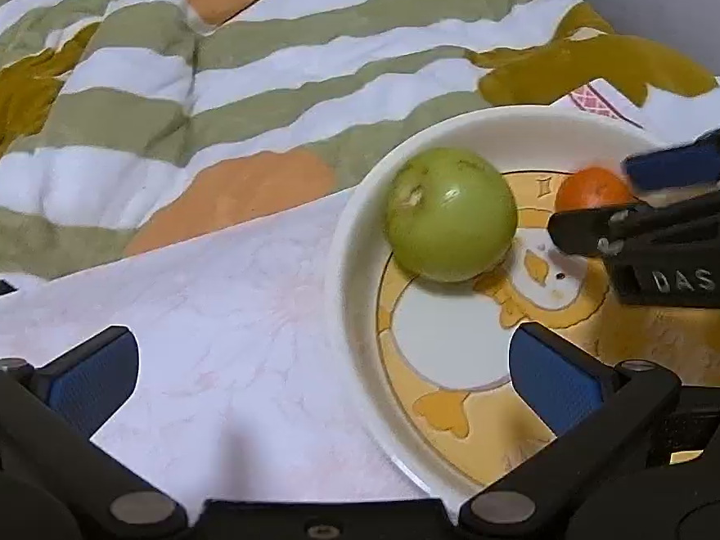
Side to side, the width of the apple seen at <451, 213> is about 5.3 centimeters.
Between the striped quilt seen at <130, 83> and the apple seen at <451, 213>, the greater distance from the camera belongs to the striped quilt.
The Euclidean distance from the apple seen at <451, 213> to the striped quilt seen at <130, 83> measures 44.0 centimeters.
